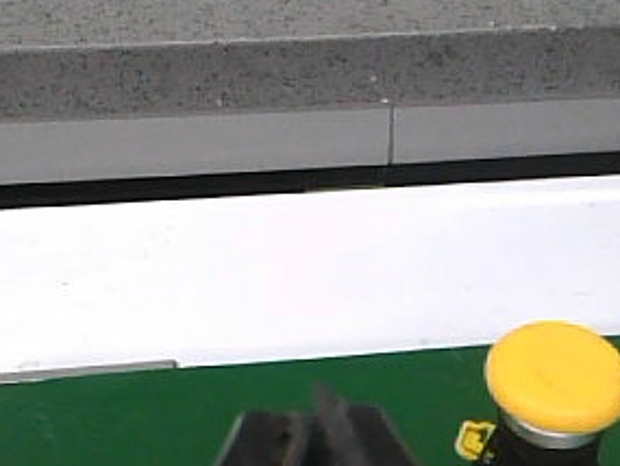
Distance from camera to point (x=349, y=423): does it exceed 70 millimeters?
yes

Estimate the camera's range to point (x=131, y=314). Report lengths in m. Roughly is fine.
Roughly 0.50 meters from the viewpoint.

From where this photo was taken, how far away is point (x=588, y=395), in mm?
Roughly 285 millimeters.

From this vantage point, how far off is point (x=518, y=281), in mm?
I'd estimate 516 millimeters.

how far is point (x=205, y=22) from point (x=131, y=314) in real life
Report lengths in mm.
Close to 146 millimeters.

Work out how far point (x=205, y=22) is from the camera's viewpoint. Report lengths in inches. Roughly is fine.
Approximately 21 inches.

